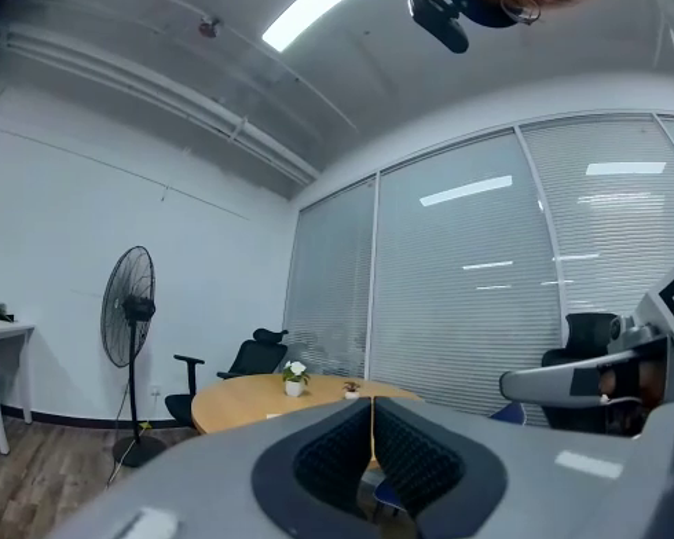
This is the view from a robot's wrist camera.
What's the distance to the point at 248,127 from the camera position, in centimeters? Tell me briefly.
Somewhere near 179 cm.
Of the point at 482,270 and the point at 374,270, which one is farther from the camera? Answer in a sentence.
I'd go with the point at 374,270.
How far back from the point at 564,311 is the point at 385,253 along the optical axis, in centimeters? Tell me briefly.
Close to 85 cm.
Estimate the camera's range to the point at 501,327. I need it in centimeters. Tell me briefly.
81 cm, roughly.
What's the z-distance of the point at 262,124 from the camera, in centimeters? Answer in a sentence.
The depth is 229 cm.
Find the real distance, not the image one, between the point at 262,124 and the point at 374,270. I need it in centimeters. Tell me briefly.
Best guess: 229 cm.
